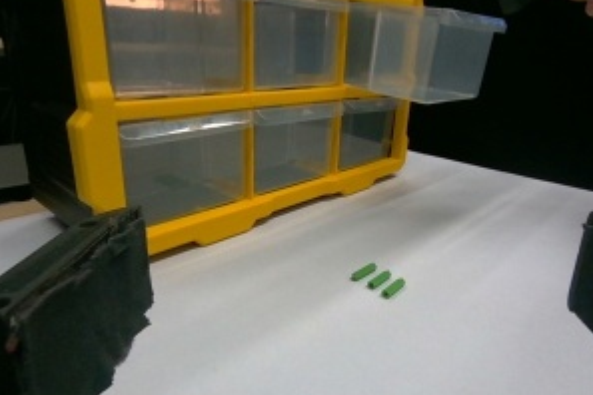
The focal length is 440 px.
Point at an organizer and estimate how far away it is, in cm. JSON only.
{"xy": [200, 120], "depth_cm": 33.0}
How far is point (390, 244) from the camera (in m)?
0.386
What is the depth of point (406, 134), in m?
0.567
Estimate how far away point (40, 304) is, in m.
0.061
